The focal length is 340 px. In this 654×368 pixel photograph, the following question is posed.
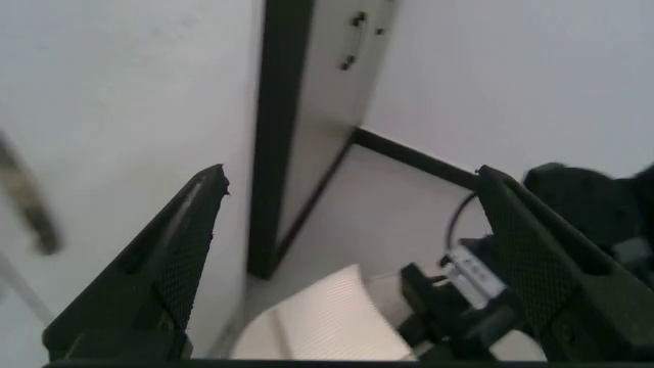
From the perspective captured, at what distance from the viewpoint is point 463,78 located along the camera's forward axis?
39.20 inches

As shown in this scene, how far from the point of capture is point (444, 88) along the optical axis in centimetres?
103.0

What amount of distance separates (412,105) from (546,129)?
1.350 feet

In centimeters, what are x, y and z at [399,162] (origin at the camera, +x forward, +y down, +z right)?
(123.8, -9.8, 27.8)

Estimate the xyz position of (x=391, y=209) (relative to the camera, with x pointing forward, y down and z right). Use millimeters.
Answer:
(1047, 65, 212)

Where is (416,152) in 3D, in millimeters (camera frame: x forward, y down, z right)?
(1202, -128, 333)

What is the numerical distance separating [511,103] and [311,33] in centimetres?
79.4

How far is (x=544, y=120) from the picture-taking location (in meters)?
1.004

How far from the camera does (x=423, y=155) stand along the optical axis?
120.1 centimetres

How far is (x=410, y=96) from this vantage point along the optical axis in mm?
1088

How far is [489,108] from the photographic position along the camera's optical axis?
1011 millimetres

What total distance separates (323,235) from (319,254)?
0.187 ft

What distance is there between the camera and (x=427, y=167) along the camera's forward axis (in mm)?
1221

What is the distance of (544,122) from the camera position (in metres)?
1.007

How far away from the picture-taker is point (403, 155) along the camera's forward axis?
4.015ft
